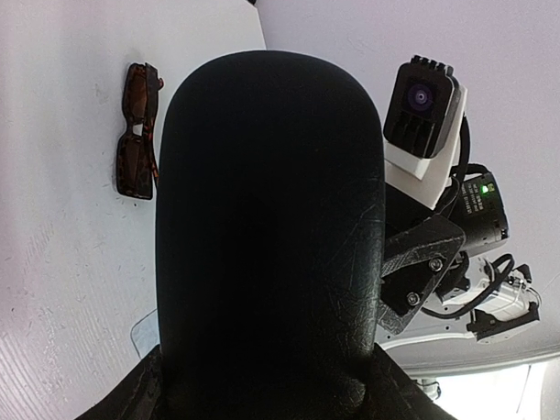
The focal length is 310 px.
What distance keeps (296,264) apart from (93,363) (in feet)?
0.774

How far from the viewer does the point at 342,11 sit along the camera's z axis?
612 mm

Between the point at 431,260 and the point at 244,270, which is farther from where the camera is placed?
the point at 431,260

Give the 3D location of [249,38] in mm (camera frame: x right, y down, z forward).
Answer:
(-61, -353, 579)

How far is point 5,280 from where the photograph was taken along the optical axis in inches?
6.05

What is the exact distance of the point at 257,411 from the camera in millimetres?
75

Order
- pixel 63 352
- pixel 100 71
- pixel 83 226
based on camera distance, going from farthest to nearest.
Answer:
pixel 100 71, pixel 83 226, pixel 63 352

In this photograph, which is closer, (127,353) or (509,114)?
(127,353)

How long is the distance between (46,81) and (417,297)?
305mm

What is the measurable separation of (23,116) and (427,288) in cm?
29.3

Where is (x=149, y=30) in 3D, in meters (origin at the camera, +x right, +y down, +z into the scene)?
(-0.156, -0.215, 0.312)

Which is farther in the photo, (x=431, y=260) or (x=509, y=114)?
(x=509, y=114)

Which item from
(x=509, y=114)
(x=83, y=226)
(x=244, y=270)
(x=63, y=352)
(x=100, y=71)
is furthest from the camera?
(x=509, y=114)

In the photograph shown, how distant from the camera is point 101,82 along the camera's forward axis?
248 millimetres

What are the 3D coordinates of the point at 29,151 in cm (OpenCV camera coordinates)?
(-18.9, -4.3, 18.1)

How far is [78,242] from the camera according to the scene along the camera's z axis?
0.218 m

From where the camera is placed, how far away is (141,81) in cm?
28.1

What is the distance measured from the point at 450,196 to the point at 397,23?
0.563 metres

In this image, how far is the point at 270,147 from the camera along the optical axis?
78mm

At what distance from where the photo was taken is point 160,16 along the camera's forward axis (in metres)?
0.331

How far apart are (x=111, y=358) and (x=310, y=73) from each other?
0.889 feet

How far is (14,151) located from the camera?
6.62 inches

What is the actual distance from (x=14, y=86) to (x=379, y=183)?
0.846 feet
